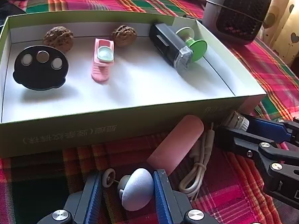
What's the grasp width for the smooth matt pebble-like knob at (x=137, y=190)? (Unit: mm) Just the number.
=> 20
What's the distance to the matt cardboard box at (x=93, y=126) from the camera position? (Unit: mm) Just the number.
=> 124
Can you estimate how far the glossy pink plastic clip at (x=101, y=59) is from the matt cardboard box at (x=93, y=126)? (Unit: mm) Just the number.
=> 70
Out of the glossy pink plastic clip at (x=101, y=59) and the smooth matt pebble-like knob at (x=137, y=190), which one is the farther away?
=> glossy pink plastic clip
